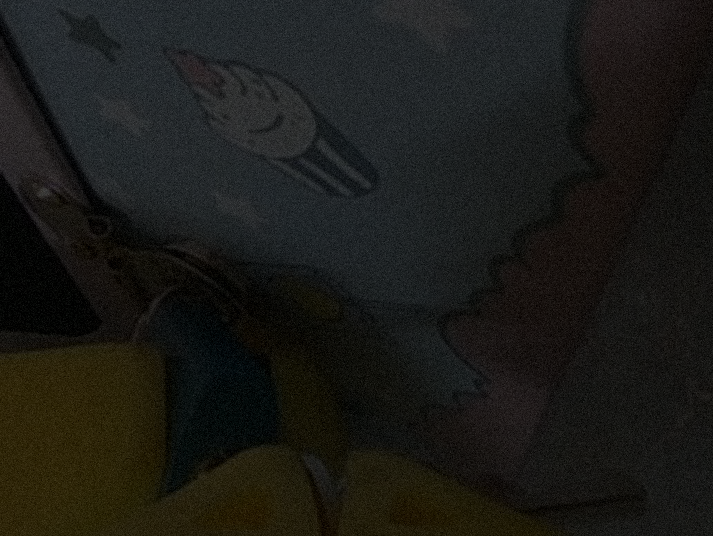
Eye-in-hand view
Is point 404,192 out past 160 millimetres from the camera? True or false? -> False.
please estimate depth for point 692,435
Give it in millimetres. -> 272
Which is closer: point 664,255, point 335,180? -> point 335,180
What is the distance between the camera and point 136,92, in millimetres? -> 104
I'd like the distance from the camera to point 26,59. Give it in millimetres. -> 108
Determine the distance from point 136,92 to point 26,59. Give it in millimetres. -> 14
